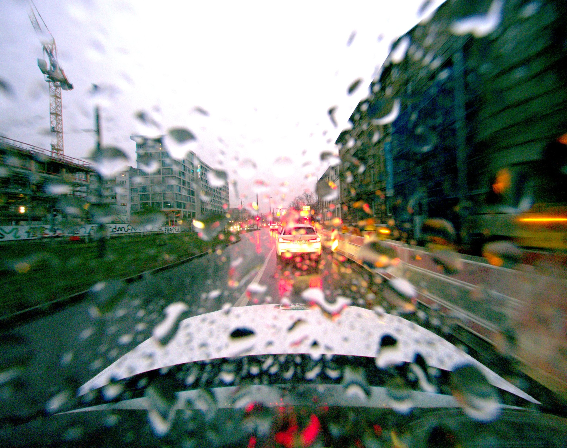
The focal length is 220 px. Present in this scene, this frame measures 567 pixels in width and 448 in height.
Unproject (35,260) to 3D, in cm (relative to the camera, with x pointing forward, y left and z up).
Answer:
(1355, 1498, -220)

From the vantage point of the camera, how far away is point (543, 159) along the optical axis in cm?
272

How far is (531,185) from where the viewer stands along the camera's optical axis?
283 centimetres

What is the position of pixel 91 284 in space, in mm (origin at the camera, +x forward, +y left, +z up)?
(5705, 4900, -1514)

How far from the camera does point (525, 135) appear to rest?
111 inches

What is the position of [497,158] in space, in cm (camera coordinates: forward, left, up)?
(309, -313, 95)

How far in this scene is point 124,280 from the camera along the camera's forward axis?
5.99 metres

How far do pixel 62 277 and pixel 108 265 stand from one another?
2116mm

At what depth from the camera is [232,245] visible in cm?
1529

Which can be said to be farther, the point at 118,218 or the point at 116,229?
the point at 118,218

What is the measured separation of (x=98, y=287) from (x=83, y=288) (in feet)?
1.07

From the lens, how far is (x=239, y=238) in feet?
70.3

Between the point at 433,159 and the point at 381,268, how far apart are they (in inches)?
238

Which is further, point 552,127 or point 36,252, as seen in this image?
point 36,252

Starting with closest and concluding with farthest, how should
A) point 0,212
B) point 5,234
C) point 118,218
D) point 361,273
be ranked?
point 361,273, point 5,234, point 0,212, point 118,218

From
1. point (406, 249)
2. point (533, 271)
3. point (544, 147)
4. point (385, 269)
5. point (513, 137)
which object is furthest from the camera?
point (385, 269)

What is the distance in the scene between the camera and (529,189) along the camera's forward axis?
112 inches

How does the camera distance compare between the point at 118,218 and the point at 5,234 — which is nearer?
the point at 5,234

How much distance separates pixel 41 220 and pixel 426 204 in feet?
192

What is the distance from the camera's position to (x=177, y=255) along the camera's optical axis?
34.6 ft

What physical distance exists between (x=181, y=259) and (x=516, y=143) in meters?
10.2

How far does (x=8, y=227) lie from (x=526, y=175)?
50.4 m

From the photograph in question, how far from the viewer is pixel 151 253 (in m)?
13.2
